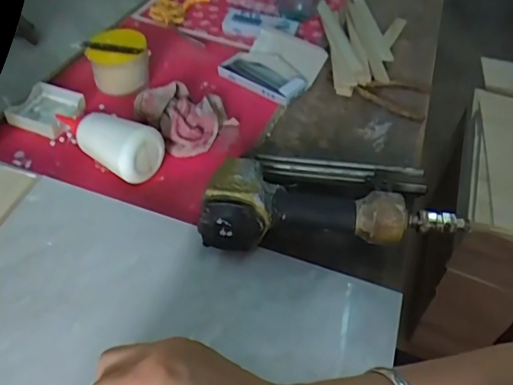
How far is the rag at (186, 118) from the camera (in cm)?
61.1
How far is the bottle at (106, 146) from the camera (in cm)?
55.5
